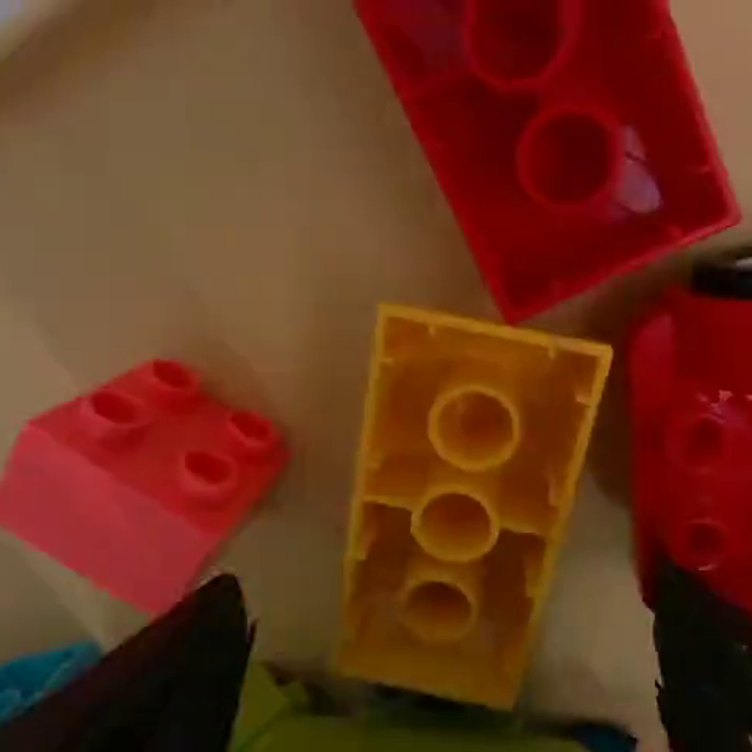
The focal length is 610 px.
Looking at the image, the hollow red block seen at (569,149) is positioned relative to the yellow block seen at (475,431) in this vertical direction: up.
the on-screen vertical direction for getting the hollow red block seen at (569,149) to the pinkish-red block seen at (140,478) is down
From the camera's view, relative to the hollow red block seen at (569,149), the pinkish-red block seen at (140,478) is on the left.
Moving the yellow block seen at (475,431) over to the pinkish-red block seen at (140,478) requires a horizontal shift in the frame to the left.
